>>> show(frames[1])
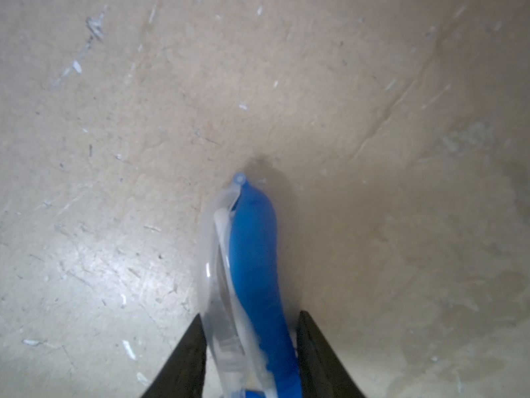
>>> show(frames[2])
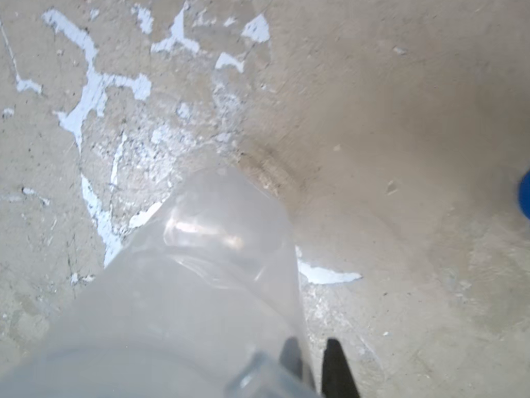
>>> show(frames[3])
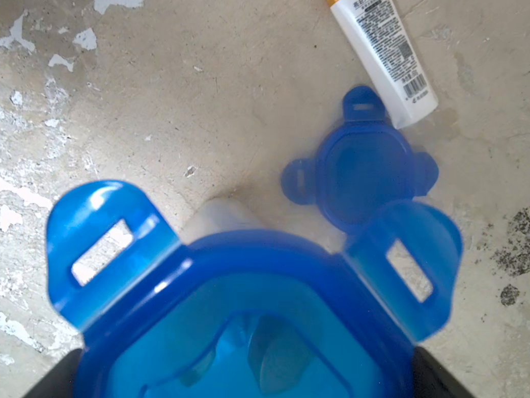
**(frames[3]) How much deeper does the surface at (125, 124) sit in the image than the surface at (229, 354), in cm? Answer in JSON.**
{"value_cm": 15.1}

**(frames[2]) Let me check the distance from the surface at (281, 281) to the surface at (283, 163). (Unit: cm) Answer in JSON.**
{"value_cm": 6.5}

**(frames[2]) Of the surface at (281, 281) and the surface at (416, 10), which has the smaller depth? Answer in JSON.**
{"value": "surface at (416, 10)"}

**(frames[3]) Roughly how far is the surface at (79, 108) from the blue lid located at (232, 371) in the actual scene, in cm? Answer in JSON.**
{"value_cm": 21.2}

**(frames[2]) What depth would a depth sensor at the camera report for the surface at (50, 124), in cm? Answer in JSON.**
{"value_cm": 21.9}

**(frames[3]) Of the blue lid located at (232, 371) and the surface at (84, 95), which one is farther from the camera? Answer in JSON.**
{"value": "surface at (84, 95)"}

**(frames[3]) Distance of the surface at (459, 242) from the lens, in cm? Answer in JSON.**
{"value_cm": 9.9}

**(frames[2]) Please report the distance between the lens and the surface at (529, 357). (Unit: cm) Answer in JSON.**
{"value_cm": 20.0}

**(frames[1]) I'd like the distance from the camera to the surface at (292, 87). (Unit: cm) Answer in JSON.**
{"value_cm": 8.3}

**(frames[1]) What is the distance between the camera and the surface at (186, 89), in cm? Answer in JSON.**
{"value_cm": 8.0}

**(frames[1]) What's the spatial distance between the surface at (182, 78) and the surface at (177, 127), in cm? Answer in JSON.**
{"value_cm": 1.6}

